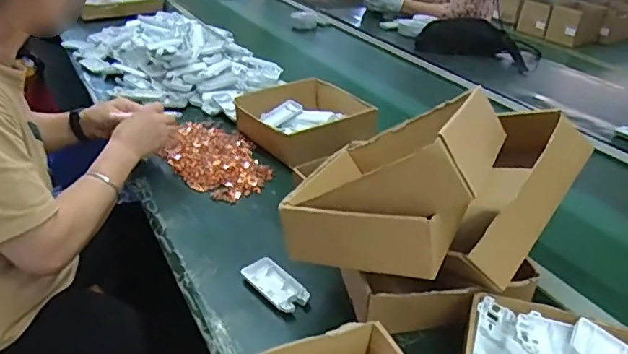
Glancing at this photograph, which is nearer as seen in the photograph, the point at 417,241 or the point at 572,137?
the point at 417,241

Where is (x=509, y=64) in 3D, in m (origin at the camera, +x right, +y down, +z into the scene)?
(0.588, -0.337, 1.556)

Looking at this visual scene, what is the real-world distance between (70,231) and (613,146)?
105.7cm

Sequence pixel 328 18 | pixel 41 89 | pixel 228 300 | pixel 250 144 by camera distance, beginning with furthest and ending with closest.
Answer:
1. pixel 41 89
2. pixel 328 18
3. pixel 250 144
4. pixel 228 300

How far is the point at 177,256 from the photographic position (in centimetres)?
71.1

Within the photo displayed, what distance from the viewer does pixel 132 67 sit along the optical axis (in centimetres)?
125.2

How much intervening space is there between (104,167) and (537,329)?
24.68 inches

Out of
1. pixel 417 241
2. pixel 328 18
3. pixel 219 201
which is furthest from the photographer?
pixel 328 18

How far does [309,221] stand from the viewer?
550mm

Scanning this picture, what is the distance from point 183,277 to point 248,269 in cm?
8.6

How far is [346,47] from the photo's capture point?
182.3 cm

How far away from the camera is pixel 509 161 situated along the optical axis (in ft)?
2.05

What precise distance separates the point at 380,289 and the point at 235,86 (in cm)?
73.4

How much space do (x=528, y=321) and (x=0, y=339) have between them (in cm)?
71.5

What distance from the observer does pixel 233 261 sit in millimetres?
716

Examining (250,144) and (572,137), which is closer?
(572,137)

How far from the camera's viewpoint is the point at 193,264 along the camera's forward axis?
700 millimetres

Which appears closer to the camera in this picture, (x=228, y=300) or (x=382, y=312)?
(x=382, y=312)

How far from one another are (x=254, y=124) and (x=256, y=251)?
32.3cm

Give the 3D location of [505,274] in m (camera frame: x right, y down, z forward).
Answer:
(0.205, 0.104, 0.555)

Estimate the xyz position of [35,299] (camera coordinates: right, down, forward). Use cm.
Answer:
(-41.9, 18.4, 77.8)

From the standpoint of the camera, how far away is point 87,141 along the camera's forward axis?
0.94 metres

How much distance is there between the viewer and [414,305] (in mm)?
581
